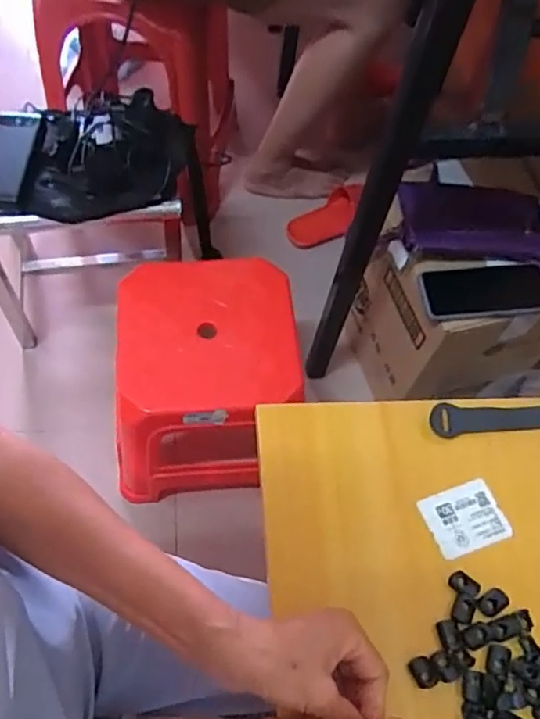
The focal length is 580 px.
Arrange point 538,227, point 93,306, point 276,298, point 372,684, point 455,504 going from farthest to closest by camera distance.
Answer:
point 93,306 > point 538,227 > point 276,298 > point 455,504 > point 372,684

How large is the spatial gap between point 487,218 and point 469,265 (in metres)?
0.075

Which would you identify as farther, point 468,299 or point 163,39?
point 163,39

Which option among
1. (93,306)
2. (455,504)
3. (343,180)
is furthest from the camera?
(343,180)

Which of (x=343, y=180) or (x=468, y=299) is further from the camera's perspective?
(x=343, y=180)

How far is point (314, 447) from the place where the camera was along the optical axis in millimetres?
466

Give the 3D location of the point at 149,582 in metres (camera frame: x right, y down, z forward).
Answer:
(-0.073, 0.137, 0.328)

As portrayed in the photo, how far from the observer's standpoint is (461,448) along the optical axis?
1.596 ft

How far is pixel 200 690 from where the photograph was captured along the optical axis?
416 millimetres

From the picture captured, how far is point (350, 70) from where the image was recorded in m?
1.181

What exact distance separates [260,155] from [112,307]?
0.449m

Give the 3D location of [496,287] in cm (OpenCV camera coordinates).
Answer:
(29.7, -8.2, 85.0)

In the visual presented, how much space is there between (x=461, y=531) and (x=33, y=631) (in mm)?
322

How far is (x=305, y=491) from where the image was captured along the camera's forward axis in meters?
0.451

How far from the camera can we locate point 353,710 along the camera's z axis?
0.334m

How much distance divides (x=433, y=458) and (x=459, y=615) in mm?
122

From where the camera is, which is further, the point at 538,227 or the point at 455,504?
the point at 538,227

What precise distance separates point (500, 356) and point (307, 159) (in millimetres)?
657

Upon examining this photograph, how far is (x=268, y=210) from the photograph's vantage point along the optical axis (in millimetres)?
1368

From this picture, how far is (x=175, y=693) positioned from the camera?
420 mm

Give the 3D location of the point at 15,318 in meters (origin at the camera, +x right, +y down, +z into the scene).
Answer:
(-0.452, -0.062, 0.998)

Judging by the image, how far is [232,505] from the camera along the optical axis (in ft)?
3.141

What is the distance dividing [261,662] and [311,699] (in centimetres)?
3.5
